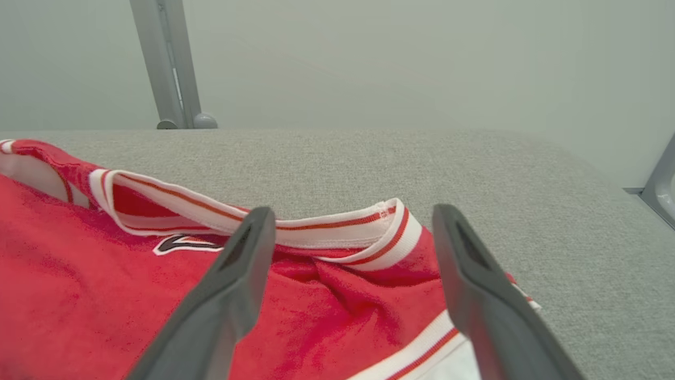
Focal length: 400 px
Camera distance of the spot at column 274, row 142 (inches)? Just the number.

14.4

Where along the depth axis is the spot at column 136, row 124, counting from the camera (inches)? Just the number.

26.2

Quick check: how far is the spot at column 47, row 302 from the spot at column 274, row 142 (inches)? Just the number.

8.7

Estimate depth: the spot at column 47, row 302. [inches] Just the number.

7.1

Check which of the spot at column 235, row 269 and the spot at column 420, row 171 is farther from the camera.

spot at column 420, row 171

If I'm looking through this camera, how far away is the spot at column 5, row 88 (inches)? Just the number.

23.8

Report the depth value at the spot at column 135, row 96. [inches] Just the number.

25.1

